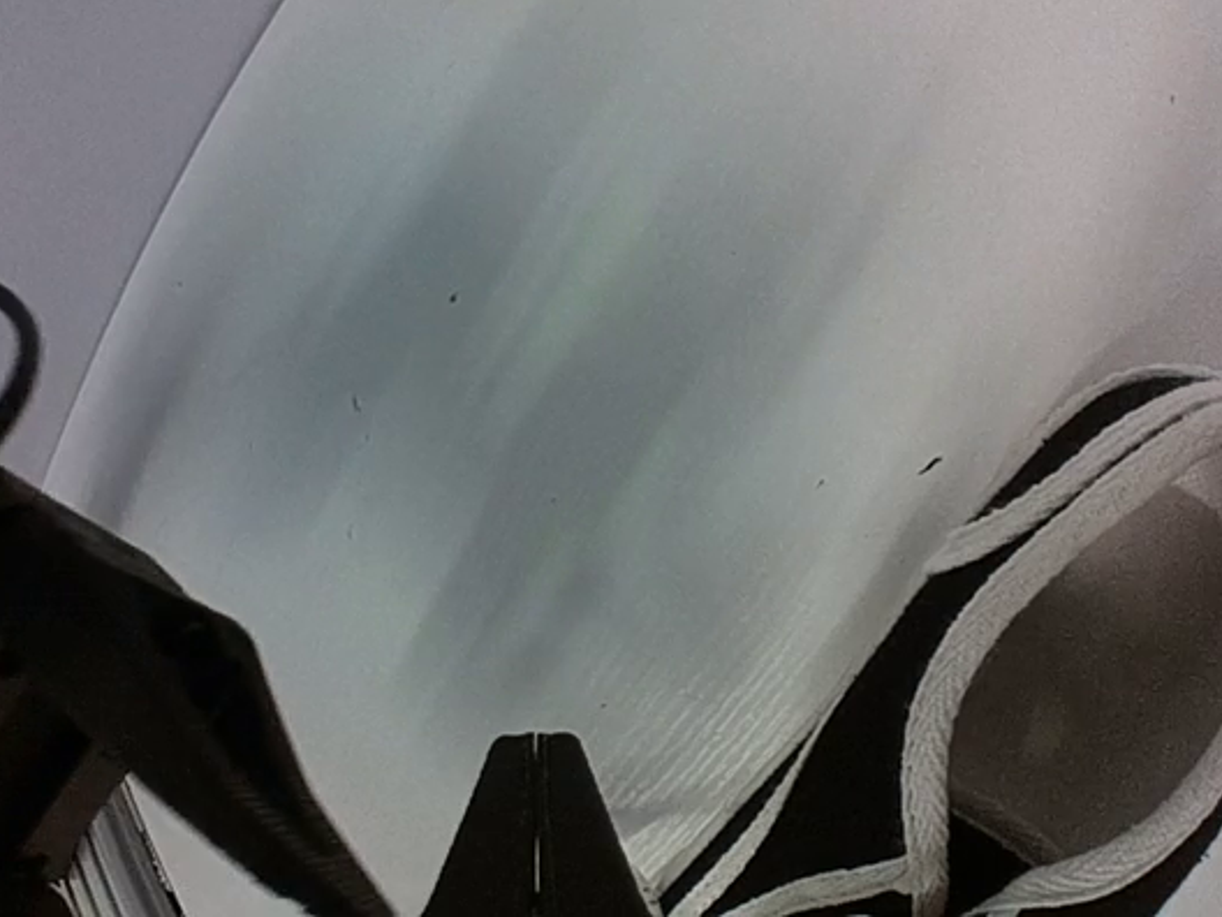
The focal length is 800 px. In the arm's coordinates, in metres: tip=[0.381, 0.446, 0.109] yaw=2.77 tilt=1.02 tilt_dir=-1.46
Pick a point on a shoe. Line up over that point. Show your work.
Shoe: at (1040, 749)
Where the gripper would land: (814, 710)
Gap right in the image ≈ 0.054 m
Gap up in the image ≈ -0.015 m
Image right, in the arm's axes = (cos(yaw), sin(yaw)) = (cos(2.77), sin(2.77)) = (-0.932, 0.363)
Image up, in the arm's axes = (-sin(yaw), cos(yaw)) = (-0.363, -0.932)
Move = gap right × image right + gap up × image up = 0.054 × (-0.932, 0.363) + (-0.015) × (-0.363, -0.932) = (-0.045, 0.034) m
Target = tip + move = (0.381, 0.446) + (-0.045, 0.034) = (0.336, 0.480) m
Distance to move = √((-0.045)² + 0.034²) = 0.056 m
Already lined up (within 0.02 m)? 0.056 ≥ 0.02, so no
